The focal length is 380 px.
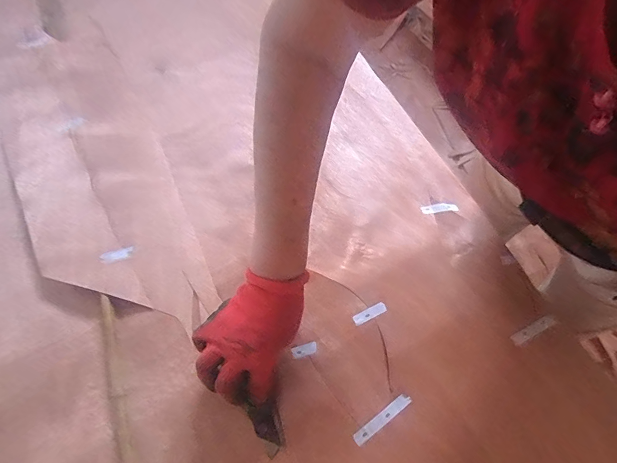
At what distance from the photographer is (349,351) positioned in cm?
44.2

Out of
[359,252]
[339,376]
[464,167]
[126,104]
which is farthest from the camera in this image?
[464,167]

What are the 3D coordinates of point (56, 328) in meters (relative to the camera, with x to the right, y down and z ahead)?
(-0.318, 0.128, 0.510)

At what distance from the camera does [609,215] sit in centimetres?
24.8

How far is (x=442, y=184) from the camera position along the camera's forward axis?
1.793 feet

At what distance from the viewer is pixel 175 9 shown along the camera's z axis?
31.92 inches

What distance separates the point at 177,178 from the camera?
592 mm

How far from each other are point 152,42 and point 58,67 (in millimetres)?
158

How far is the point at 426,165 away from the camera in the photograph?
568 millimetres

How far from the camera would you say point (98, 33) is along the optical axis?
76.5 centimetres

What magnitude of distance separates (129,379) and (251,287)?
20.8 centimetres

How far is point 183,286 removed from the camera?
20.12 inches

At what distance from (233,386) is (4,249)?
0.400m

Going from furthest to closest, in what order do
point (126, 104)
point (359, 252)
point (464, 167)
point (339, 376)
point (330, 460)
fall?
point (464, 167), point (126, 104), point (359, 252), point (339, 376), point (330, 460)

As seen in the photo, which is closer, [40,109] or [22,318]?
[22,318]

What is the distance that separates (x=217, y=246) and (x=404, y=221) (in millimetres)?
260

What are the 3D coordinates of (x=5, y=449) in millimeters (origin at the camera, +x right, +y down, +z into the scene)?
(-344, 253, 452)

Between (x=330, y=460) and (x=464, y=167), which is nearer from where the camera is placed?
(x=330, y=460)

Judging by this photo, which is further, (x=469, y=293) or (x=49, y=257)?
(x=49, y=257)

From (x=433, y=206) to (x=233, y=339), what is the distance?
32.0cm

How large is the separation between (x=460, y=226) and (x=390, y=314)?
0.541 ft

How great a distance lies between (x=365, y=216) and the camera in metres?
0.530

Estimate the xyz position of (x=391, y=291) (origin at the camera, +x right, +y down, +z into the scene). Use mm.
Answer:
(107, 78, 466)
